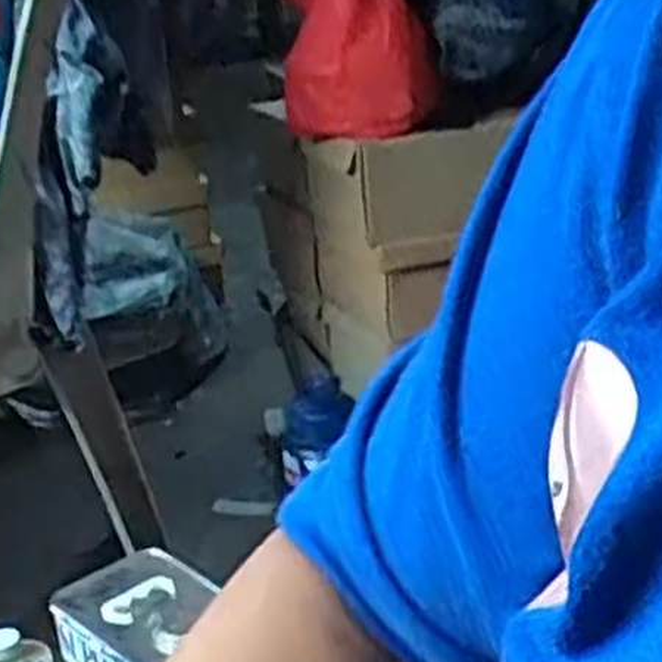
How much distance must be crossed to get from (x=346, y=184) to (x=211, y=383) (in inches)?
29.83

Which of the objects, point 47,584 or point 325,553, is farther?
point 47,584

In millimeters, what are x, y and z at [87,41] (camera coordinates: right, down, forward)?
(-205, -244, 982)

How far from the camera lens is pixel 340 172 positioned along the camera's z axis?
3.569ft

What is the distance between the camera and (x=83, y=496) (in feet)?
4.55

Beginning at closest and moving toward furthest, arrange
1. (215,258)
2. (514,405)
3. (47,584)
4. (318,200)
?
(514,405) < (318,200) < (47,584) < (215,258)

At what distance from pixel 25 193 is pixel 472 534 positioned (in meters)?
0.77

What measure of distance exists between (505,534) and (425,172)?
911mm

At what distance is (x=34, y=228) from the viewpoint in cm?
97.2

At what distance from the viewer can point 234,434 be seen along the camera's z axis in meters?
1.62

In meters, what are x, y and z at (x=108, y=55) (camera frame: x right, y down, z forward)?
(-0.195, -0.241, 1.015)

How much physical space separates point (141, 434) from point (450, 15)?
79.4cm

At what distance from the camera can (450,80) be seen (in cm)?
113.8

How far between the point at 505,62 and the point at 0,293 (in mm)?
580

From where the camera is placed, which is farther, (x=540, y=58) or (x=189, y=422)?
(x=189, y=422)

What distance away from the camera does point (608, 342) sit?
7.66 inches

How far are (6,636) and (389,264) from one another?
49.5 centimetres

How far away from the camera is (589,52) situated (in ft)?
0.77

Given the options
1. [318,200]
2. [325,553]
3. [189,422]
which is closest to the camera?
[325,553]

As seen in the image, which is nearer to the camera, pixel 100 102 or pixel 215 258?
pixel 100 102

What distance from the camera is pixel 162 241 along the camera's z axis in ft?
5.99

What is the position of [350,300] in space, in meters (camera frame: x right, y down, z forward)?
(0.022, -0.032, 1.195)

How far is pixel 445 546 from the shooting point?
0.27 metres
